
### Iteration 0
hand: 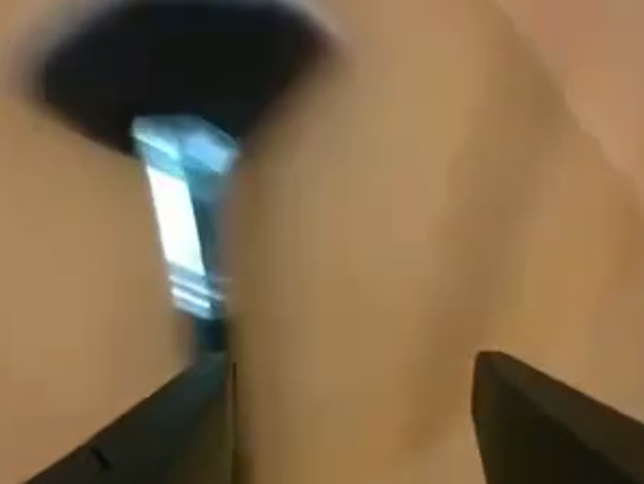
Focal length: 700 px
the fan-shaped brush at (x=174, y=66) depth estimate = 170mm
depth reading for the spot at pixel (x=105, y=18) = 167mm

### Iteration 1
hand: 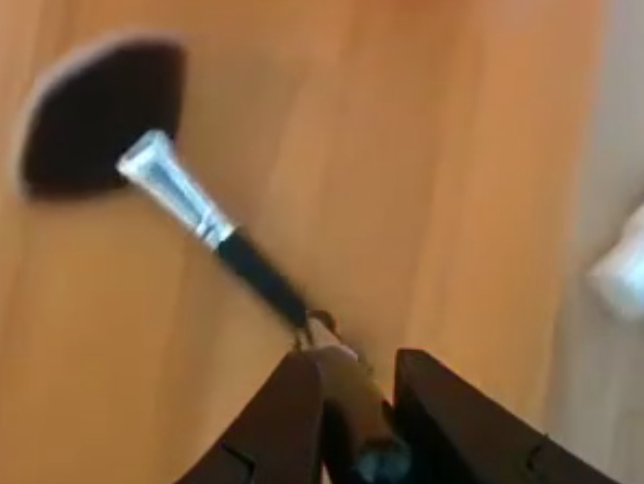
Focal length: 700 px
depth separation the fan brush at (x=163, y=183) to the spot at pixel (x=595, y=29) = 43mm

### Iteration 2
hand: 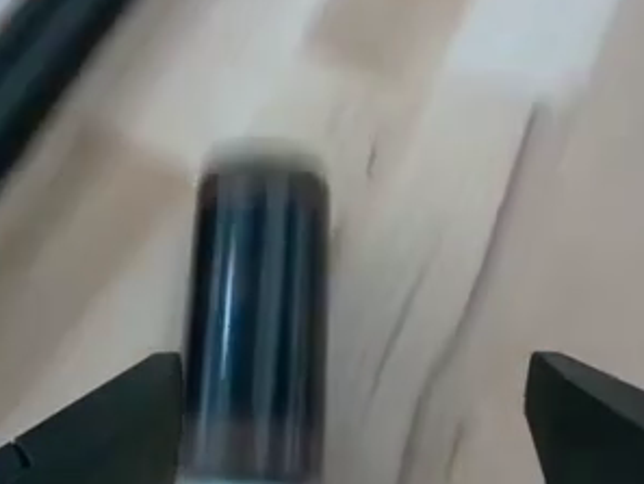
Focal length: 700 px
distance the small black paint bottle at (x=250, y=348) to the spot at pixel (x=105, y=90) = 101mm
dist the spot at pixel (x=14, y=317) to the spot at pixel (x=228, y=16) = 112mm
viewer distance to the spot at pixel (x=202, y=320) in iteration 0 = 181mm
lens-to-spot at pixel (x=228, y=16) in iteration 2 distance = 220mm
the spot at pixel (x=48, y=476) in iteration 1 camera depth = 238mm
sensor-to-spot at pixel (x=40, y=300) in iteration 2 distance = 178mm
